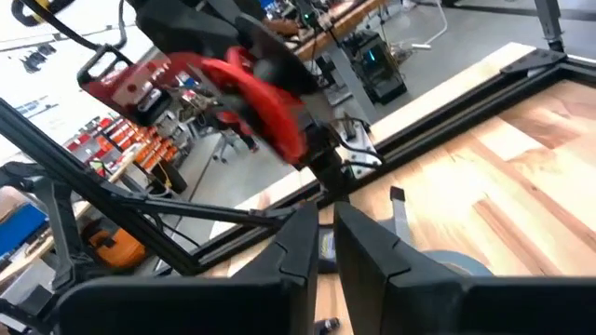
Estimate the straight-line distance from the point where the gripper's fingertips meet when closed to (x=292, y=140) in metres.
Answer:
0.037

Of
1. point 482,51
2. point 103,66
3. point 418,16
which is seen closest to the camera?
point 103,66

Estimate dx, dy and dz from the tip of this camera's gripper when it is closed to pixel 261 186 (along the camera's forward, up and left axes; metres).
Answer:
(2.607, -0.178, 0.332)

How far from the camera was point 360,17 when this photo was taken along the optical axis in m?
1.755

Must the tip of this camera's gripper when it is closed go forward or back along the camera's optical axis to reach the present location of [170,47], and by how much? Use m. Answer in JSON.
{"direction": "forward", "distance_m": 0.094}

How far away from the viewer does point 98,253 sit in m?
2.759

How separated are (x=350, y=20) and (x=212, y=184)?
245.4 centimetres

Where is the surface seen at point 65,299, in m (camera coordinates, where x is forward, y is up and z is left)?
(0.034, -0.015, 0.026)

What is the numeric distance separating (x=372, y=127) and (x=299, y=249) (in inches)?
24.50

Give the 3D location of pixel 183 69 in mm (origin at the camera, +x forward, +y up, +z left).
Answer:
(223, 71, 84)

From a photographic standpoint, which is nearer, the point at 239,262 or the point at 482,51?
the point at 239,262

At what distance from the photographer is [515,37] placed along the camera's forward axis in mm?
2058

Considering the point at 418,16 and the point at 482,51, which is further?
the point at 418,16

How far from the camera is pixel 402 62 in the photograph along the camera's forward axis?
115.20 inches

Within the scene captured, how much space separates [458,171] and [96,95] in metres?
0.429

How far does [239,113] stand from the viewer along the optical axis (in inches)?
5.14

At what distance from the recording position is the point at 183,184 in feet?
12.855

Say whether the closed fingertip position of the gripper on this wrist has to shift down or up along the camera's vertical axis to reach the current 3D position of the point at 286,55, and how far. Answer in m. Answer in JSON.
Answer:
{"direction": "up", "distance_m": 0.071}

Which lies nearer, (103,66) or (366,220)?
(366,220)

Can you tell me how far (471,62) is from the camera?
2.155 m

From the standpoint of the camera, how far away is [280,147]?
13.1 cm

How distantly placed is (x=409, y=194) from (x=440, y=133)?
0.120 m

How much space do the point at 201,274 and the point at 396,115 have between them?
52.7 cm

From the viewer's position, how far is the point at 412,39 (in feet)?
10.392

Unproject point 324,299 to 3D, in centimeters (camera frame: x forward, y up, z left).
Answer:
(39.5, -17.7, -3.6)

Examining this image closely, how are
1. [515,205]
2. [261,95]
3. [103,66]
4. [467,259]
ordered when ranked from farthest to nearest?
[515,205] → [467,259] → [103,66] → [261,95]

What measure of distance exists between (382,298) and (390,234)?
0.055 feet
